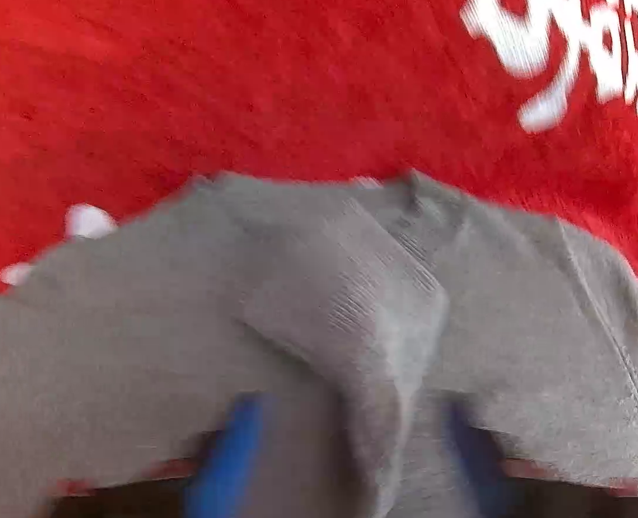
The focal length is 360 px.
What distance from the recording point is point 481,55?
6.76 inches

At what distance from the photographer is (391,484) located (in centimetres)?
13.0

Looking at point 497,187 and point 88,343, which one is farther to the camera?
point 497,187

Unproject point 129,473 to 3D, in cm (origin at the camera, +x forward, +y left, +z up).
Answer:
(12.7, 9.2, -9.6)

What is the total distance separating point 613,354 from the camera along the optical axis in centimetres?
18.8

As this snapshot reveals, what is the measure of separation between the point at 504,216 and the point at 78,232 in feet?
1.015

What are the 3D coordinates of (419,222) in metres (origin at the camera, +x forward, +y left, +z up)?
(0.217, -0.062, 0.024)

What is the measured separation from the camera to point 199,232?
209mm

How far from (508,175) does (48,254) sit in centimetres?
35.3

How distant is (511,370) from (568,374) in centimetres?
4.8

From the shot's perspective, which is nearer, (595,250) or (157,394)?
(157,394)

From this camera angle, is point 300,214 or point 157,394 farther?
point 300,214

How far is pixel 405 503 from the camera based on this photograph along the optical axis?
0.125 m

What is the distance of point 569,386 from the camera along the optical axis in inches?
6.97

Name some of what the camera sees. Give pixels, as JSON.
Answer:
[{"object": "sweater", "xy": [347, 350]}, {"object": "red cloth", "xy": [230, 52]}]

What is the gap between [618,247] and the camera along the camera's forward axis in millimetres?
232

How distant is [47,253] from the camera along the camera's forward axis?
21.9 cm

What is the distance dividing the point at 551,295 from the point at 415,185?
122 mm
